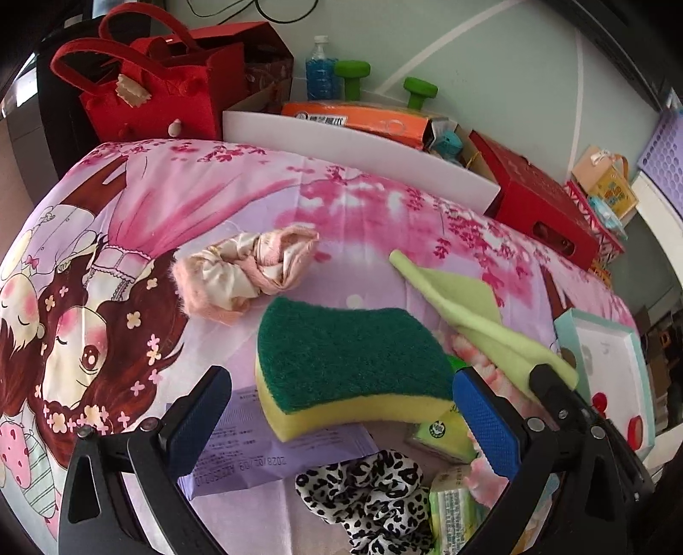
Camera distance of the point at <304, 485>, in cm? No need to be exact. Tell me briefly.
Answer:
From where the picture was taken, the point at <304, 485> is about 10 cm away.
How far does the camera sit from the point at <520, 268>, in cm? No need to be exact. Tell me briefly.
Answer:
The point at <520, 268> has a depth from the camera of 27 cm.
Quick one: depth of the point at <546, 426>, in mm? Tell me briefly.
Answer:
The z-distance from the camera to the point at <546, 426> is 58 mm.
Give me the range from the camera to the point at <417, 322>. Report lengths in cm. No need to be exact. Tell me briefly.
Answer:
From the viewpoint of this photo, the point at <417, 322> is 15 cm away.
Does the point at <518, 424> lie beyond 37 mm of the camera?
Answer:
yes
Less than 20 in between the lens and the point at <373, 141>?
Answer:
yes
